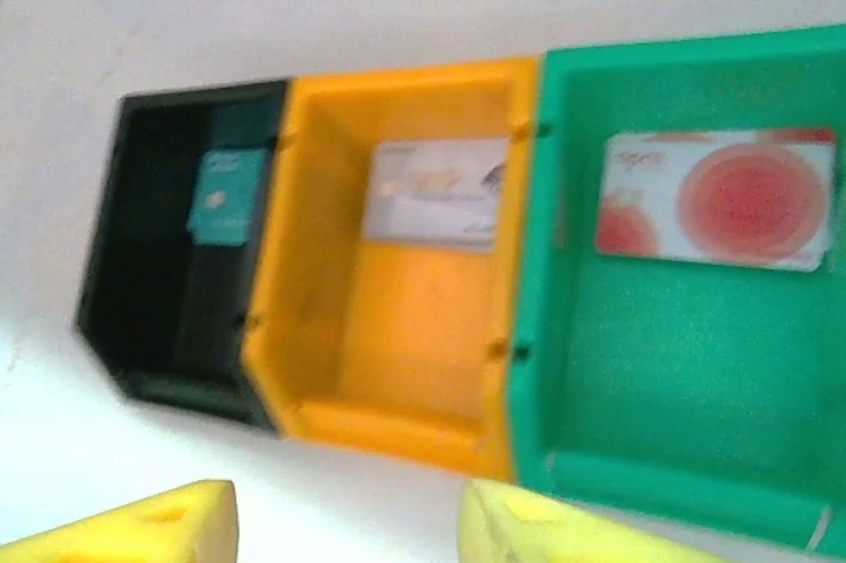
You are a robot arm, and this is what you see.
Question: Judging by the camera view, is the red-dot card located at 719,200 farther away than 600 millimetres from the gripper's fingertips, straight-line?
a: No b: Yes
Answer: a: No

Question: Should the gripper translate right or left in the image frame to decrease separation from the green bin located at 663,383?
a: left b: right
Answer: b: right

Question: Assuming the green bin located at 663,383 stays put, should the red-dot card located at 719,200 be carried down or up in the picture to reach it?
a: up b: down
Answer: b: down

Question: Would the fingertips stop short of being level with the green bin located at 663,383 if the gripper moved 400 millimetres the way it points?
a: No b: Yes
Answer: a: No

